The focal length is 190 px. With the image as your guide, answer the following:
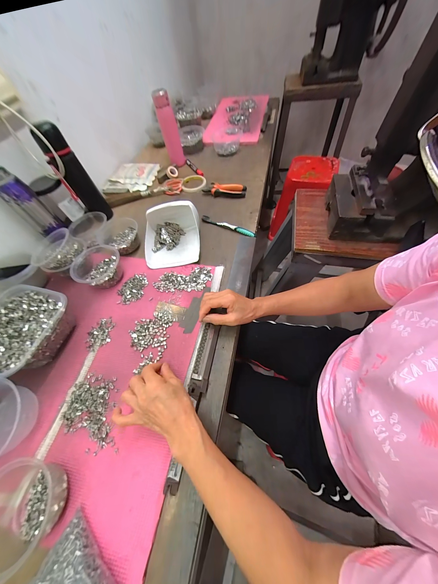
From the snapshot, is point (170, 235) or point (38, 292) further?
point (170, 235)

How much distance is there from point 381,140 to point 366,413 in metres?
0.549

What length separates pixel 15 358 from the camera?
357 mm

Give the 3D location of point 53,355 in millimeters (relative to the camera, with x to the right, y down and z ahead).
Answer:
(-350, 134, 405)

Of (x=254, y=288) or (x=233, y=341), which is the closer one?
(x=233, y=341)

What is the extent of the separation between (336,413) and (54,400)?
0.532 meters

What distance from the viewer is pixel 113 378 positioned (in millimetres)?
381

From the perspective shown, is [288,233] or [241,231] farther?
[288,233]

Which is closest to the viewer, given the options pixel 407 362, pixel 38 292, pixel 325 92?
pixel 407 362

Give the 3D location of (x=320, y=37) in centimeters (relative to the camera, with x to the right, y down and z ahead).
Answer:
(52.3, -131.3, 99.1)

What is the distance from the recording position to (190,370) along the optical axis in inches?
14.73

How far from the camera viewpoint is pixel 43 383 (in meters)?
0.387

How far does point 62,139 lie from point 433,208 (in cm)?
94.4

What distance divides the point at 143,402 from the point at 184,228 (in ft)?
1.533

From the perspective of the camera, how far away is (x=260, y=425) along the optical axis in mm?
499

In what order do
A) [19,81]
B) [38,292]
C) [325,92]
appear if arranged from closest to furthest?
[38,292] < [19,81] < [325,92]

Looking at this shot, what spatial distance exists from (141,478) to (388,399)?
1.214 feet

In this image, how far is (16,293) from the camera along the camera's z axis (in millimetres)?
427

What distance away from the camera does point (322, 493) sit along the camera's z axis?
38.8 cm

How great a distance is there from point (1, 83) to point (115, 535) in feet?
3.028

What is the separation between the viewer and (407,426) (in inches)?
8.00

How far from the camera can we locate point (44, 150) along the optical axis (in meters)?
0.474

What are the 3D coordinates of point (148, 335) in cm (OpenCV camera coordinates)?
(-15.3, 9.4, 41.7)
